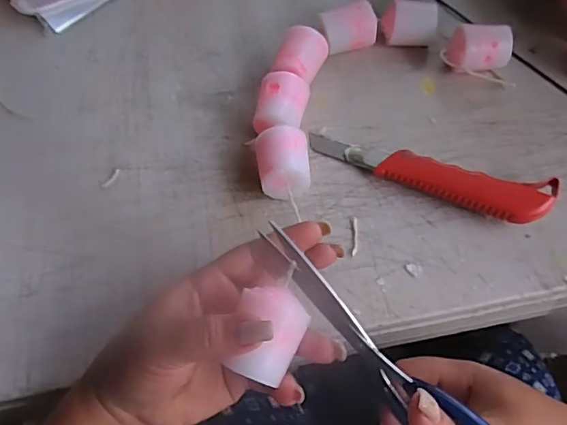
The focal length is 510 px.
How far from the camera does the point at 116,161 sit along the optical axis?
1.274ft

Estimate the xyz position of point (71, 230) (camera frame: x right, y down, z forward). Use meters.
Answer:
(-0.150, 0.013, 0.358)

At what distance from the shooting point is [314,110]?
16.23 inches

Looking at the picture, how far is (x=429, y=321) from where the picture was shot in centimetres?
33.5

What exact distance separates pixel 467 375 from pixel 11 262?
302 mm

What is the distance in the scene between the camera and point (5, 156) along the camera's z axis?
39.4 centimetres

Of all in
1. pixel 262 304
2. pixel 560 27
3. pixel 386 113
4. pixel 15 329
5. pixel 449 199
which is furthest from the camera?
pixel 560 27

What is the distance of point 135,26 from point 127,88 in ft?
0.258

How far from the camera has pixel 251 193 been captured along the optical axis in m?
0.374

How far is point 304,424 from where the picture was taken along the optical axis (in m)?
0.490

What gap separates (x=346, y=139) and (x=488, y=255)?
0.444 feet

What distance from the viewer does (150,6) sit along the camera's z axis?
48.2 cm

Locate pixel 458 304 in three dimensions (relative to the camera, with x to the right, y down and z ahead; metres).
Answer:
(0.115, 0.060, 0.332)

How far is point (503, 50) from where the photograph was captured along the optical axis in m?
0.410

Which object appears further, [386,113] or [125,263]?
[386,113]

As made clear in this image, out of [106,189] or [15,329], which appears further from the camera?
[106,189]

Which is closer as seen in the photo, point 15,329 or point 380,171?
point 15,329

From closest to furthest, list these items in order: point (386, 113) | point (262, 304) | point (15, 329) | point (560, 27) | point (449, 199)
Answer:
point (262, 304) → point (15, 329) → point (449, 199) → point (386, 113) → point (560, 27)

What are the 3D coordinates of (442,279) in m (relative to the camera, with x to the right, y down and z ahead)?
(0.107, 0.045, 0.340)

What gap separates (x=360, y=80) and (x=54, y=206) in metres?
0.263

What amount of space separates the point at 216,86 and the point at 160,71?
54 mm

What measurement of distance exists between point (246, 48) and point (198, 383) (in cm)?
29.6

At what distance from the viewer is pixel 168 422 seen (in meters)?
0.275
